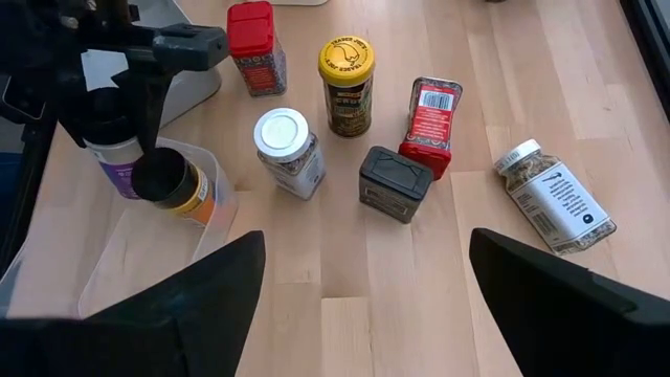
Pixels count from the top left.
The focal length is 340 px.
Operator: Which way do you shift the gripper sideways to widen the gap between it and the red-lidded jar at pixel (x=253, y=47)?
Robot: right
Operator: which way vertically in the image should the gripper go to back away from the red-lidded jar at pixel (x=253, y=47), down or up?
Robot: down
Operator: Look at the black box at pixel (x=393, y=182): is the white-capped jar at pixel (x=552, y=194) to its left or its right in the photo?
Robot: right
